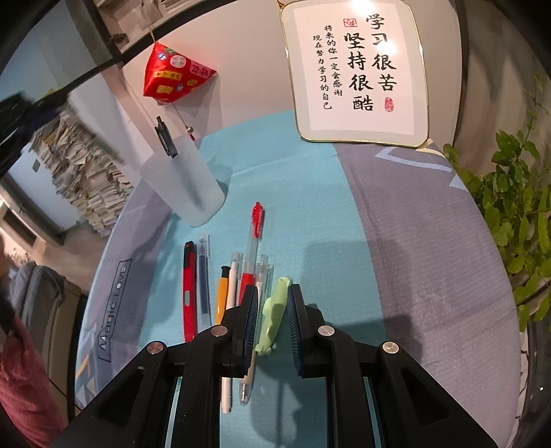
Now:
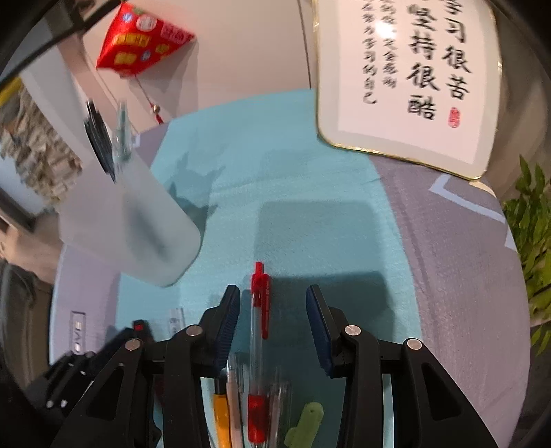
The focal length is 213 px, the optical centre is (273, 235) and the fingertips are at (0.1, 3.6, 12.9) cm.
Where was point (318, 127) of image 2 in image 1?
[299, 130]
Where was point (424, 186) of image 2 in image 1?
[372, 155]
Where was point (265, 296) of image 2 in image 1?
[258, 215]
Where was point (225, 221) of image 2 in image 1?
[240, 186]
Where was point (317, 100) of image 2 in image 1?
[295, 112]
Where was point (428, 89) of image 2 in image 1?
[365, 90]
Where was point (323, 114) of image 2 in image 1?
[300, 121]
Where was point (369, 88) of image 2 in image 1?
[326, 99]
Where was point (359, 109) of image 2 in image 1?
[322, 114]
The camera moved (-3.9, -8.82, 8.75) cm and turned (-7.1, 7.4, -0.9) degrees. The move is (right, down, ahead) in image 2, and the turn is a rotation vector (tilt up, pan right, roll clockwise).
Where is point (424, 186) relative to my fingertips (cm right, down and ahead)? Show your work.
Same point in image 1: (372, 155)
Lens distortion: too large to triangulate
Depth by eye: about 15.4 cm
Right of the camera: about 13.6 cm
Down from the camera: about -4.4 cm
Offset = (right, down, depth) - fingertips = (13.6, -4.4, 15.4) - (0.1, 3.6, 12.9) = (13.5, -8.0, 2.5) cm
Would the fingertips close on that exact spot? no
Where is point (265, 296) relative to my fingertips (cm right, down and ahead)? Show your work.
Same point in image 1: (258, 215)
Lens distortion: small
Without the rotation = (258, 215) rotated by (7.1, -7.4, 0.9) degrees = (230, 187)
Parallax in y = 187 - 296 = -109 px
Pixels from centre = 187 - 235 = -48 px
Depth = (focal length * move down - pixels from centre * move ahead) / parallax = (213 * (-8.82) - (-48) * 8.75) / (-109) = (-1878.66 - (-420)) / (-109) = -1458.66 / (-109) = 13.4 cm
Right of the camera: about -0.5 cm
Down from the camera: about 4.0 cm
Offset = (right, down, depth) - fingertips = (-0.5, 4.0, 13.4) - (0.1, 3.6, 12.9) = (-0.6, 0.4, 0.5) cm
Would the fingertips close on that exact spot? yes
